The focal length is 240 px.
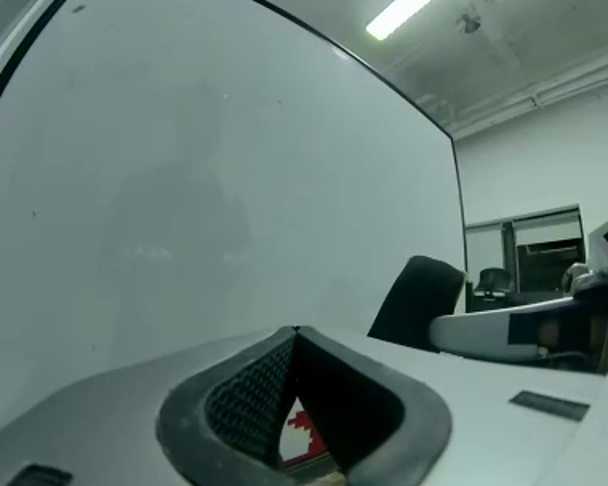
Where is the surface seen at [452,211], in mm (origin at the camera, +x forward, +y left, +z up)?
(703, -476, 90)

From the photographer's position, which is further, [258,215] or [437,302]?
[258,215]

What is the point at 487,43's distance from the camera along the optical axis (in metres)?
1.751

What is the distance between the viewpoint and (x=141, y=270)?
0.747 feet

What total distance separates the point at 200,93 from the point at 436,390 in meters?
0.375

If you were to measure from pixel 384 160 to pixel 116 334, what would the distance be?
56.0 cm

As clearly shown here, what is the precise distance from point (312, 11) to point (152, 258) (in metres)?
2.762

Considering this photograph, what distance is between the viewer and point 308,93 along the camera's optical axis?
39.6cm

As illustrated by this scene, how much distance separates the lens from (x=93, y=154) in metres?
0.201

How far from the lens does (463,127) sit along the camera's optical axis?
2913 millimetres

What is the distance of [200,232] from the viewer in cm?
26.9

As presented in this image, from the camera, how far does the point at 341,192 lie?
41.2 centimetres

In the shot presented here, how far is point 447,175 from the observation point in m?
0.732

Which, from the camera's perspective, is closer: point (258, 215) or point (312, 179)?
point (258, 215)

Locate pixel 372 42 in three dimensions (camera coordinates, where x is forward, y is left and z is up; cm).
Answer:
(201.4, -75.4, 213.7)

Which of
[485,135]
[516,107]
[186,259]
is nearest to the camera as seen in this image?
[186,259]

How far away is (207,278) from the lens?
26.9cm

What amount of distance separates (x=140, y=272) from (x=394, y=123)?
2.097 feet

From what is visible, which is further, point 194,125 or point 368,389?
point 194,125

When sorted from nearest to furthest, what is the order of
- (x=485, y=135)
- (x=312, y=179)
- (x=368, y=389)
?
(x=368, y=389)
(x=312, y=179)
(x=485, y=135)

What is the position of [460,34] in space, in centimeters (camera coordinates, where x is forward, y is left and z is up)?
(174.0, -171.1, 217.2)

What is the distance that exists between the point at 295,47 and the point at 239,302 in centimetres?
48.3

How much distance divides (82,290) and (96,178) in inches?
4.64
